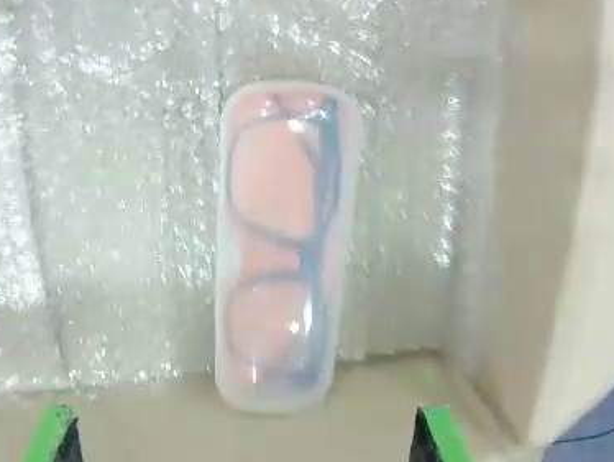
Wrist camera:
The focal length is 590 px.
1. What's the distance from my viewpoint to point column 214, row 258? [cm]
The depth is 28.9 cm.
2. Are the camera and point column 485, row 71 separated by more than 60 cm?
Nope.
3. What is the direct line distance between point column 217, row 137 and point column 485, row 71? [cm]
Somewhere around 12.8 cm.
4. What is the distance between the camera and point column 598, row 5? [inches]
It's roughly 7.5 in from the lens.
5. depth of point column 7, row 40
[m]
Approximately 0.233 m.
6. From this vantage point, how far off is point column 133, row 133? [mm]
Estimated at 261 mm.
